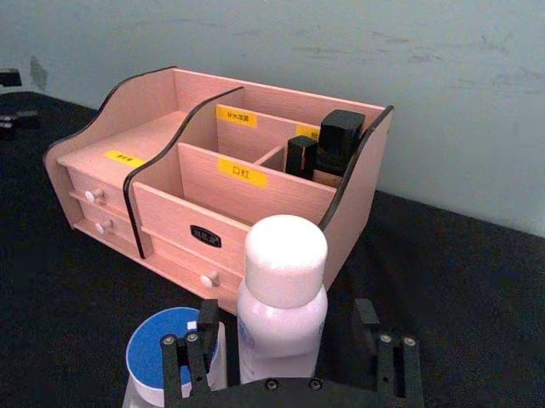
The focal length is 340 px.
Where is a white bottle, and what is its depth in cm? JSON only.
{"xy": [283, 299], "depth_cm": 13.9}
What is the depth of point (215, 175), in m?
0.30
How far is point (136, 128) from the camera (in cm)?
39.2
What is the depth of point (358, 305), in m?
0.15
